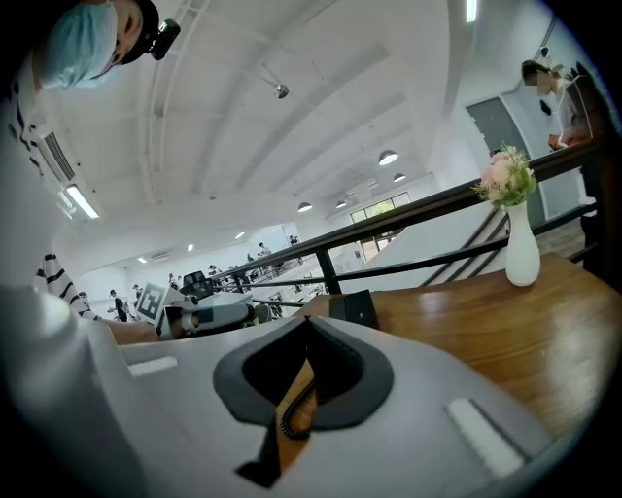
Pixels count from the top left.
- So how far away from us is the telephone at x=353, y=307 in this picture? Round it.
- Roughly 40 centimetres.
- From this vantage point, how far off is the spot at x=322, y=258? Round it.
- Roughly 84 centimetres.
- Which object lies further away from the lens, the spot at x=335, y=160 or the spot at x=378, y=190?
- the spot at x=378, y=190
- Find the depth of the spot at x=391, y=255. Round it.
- Looks like 178 centimetres.
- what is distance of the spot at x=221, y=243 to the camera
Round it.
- Approximately 537 centimetres.
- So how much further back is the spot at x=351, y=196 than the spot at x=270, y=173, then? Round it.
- The spot at x=351, y=196 sits 184 centimetres further back.
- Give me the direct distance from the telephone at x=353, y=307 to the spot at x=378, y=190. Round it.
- I get 696 centimetres.
